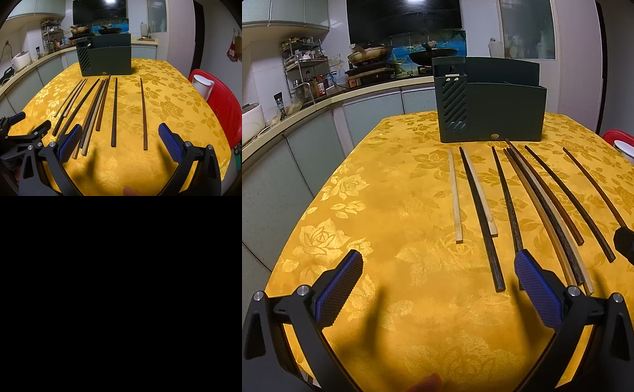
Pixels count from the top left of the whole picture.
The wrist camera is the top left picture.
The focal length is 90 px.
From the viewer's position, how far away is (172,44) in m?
0.621

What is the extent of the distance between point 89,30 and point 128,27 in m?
0.624

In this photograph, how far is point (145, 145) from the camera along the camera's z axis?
13.6cm

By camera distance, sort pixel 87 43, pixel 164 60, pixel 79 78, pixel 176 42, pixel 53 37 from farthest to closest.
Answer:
pixel 53 37 → pixel 164 60 → pixel 176 42 → pixel 79 78 → pixel 87 43

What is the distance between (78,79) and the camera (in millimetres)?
354

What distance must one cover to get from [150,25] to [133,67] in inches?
44.84

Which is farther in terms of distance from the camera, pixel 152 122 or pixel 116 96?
pixel 116 96

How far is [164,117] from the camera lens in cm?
18.4

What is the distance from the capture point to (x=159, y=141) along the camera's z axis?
0.465 ft

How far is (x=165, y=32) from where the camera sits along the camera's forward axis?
61.1cm

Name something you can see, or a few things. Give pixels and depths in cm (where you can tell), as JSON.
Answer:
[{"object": "white container", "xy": [202, 87]}, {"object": "red chair", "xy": [222, 105]}, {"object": "dark chopstick", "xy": [144, 114], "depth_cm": 19.5}]

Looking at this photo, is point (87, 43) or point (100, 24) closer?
point (87, 43)

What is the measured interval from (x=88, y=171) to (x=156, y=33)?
122.4 cm

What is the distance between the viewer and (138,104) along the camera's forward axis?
223mm

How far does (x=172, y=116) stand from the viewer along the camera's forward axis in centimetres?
18.3

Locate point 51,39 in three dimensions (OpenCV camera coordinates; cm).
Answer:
(-106.6, -92.6, 91.8)

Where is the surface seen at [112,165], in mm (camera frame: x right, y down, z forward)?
(-11, 101, 114)

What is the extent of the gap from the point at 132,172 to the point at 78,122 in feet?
0.475
